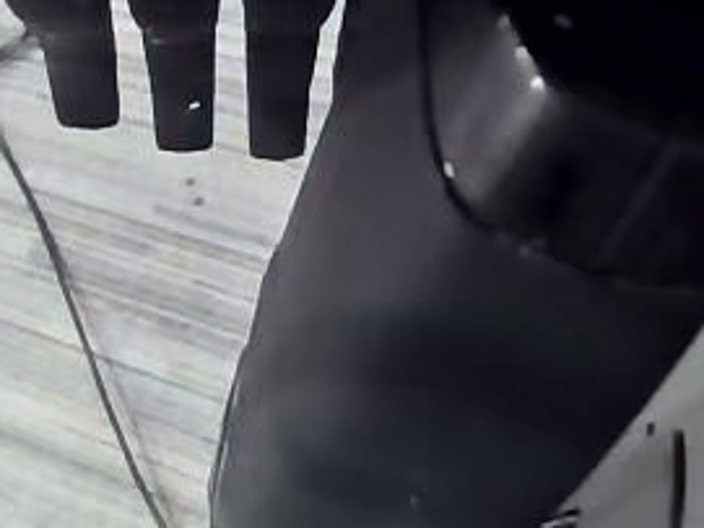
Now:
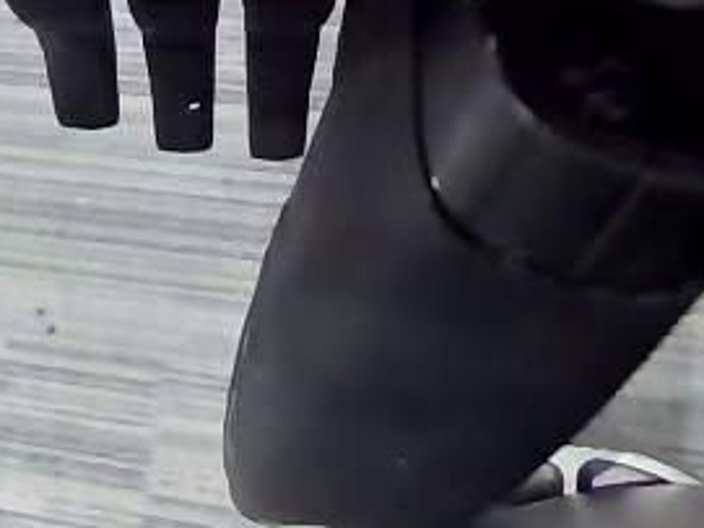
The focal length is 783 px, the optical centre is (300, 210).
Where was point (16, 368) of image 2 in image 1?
[159, 233]
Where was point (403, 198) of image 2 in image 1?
on the gripper
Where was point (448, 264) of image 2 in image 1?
on the gripper
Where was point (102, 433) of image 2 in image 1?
[233, 308]
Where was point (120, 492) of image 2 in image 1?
hidden
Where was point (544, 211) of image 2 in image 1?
on the gripper
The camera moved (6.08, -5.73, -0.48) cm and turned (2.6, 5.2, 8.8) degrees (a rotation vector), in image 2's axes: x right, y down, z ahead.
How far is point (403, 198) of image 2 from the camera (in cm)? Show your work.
Match in image 1: it moves with the camera, so can't triangulate
Depth by eye ≈ 7.5 cm
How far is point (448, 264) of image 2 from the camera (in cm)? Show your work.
Match in image 1: it moves with the camera, so can't triangulate
Depth by eye ≈ 7.5 cm
